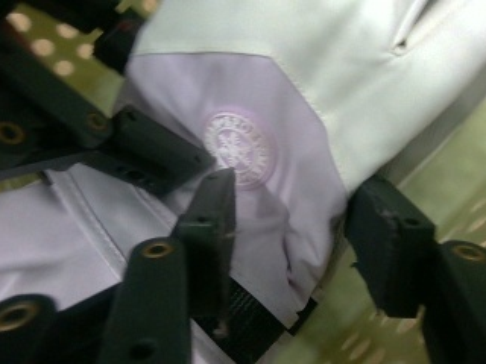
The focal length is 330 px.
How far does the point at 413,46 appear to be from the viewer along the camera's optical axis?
0.080 meters

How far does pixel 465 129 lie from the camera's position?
156 millimetres

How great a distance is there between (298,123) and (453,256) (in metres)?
0.048

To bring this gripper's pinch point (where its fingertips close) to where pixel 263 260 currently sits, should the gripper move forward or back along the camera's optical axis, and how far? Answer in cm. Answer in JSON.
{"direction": "back", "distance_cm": 2.0}

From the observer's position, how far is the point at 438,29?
0.080 metres

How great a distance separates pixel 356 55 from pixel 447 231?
0.101 meters

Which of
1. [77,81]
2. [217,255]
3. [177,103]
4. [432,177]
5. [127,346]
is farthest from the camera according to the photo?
[77,81]

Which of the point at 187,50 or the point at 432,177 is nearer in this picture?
the point at 187,50

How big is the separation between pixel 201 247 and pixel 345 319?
0.095 meters

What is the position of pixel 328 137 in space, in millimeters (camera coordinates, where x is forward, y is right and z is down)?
(85, 22, -12)

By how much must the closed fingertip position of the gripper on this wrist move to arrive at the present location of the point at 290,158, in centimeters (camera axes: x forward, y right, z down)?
(-1.8, -0.1, -1.3)

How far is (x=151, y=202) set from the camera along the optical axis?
0.334 ft

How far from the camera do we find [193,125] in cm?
11.8

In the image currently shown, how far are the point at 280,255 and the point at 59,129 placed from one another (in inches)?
2.60

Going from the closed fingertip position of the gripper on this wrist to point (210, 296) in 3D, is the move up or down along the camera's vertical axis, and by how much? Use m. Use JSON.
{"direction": "down", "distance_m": 0.018}

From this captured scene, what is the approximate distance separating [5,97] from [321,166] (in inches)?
3.00

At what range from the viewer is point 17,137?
75 millimetres

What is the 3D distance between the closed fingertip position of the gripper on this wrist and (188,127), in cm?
4.3

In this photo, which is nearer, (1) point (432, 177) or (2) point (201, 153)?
(2) point (201, 153)

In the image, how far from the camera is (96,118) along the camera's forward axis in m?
0.090

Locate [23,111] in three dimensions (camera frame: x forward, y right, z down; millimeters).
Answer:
(79, -51, -16)

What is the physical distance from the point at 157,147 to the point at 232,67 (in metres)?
0.036

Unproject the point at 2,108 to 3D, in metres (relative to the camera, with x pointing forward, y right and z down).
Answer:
(0.075, -0.053, -0.016)

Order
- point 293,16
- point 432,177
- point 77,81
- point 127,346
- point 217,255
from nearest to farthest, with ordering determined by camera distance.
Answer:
1. point 127,346
2. point 217,255
3. point 293,16
4. point 432,177
5. point 77,81

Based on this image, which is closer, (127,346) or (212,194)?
(127,346)

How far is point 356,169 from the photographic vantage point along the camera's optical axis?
0.084m

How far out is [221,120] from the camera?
10.4cm
